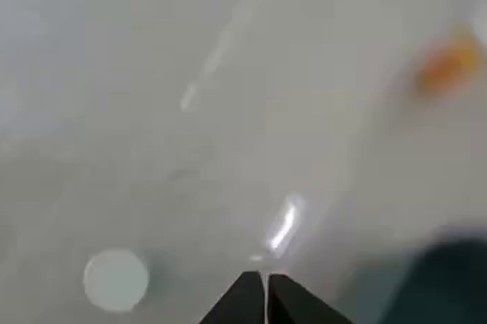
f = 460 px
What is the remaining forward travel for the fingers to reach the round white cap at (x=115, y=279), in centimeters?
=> 8.6 cm.
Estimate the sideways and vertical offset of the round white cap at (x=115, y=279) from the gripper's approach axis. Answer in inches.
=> Left by 2.3 in / down by 1.7 in.
